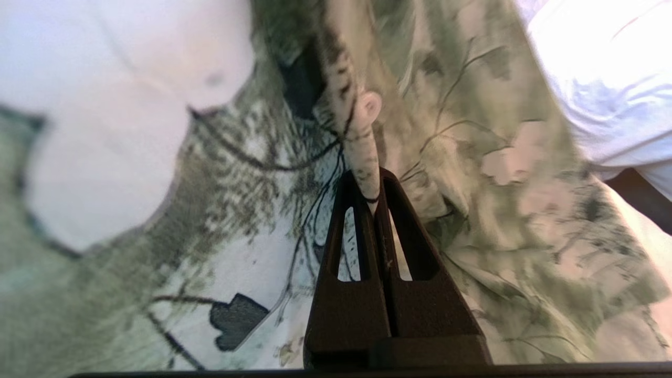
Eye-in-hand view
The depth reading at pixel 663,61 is 664 mm.
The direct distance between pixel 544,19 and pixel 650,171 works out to 437 mm.
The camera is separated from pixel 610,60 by 716 mm.
